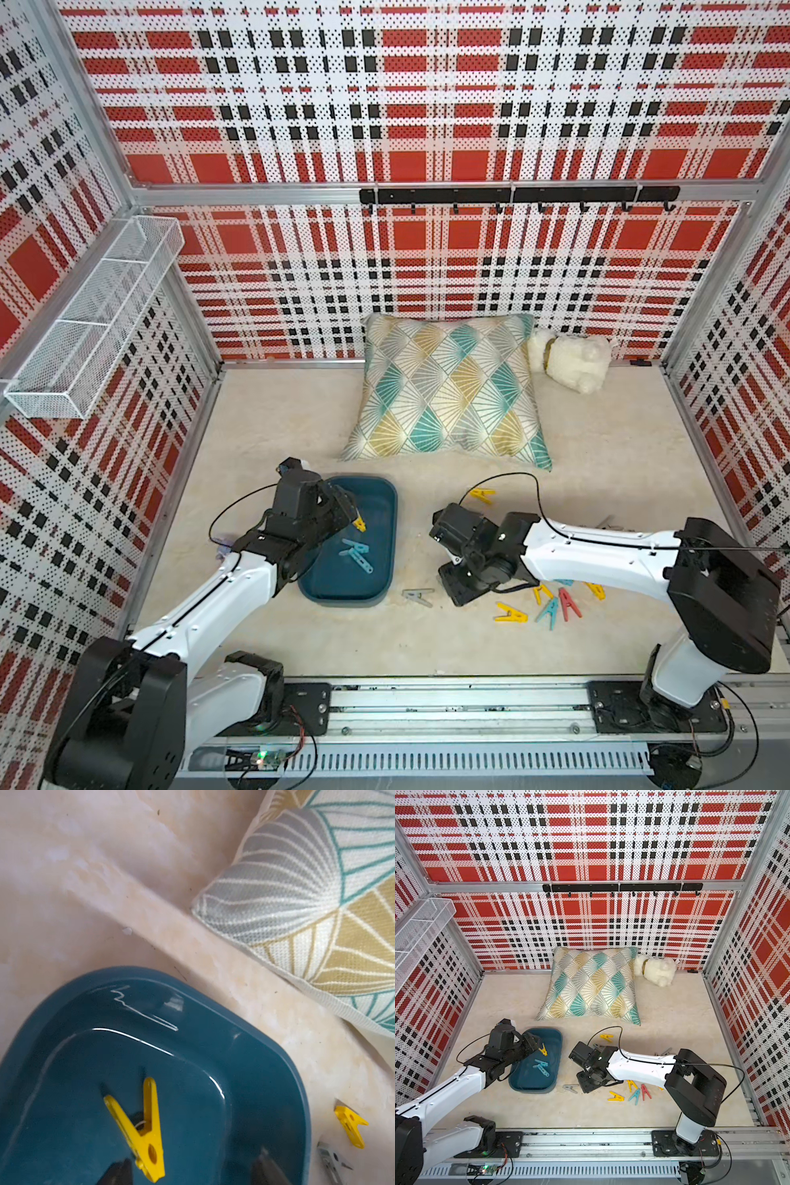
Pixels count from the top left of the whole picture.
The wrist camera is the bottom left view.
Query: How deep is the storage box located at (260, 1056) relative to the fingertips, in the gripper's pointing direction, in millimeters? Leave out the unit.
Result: 74
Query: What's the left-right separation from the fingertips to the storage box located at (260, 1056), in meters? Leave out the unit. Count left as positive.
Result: -0.042
